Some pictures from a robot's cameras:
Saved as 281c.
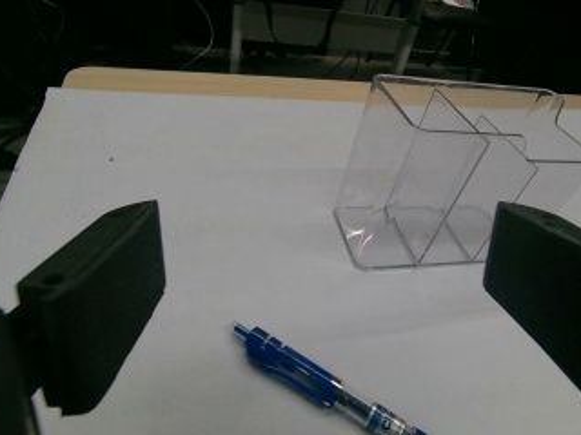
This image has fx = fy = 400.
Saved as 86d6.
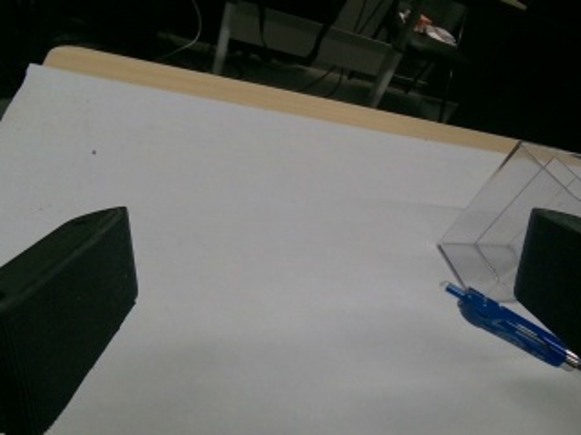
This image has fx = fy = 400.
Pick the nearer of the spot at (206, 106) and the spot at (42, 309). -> The spot at (42, 309)
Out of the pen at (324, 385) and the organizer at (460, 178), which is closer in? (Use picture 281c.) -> The pen
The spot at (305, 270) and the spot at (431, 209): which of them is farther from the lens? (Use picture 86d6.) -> The spot at (431, 209)
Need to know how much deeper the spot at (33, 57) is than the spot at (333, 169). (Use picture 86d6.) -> Approximately 0.960 m
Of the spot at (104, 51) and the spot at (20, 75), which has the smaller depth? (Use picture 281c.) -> The spot at (20, 75)
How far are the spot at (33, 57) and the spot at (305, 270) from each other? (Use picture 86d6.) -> Approximately 1.479 m
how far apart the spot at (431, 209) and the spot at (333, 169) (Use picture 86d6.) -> Approximately 0.098 m
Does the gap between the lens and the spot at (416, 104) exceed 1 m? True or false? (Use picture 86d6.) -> True
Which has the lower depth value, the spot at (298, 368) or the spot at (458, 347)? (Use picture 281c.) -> The spot at (298, 368)
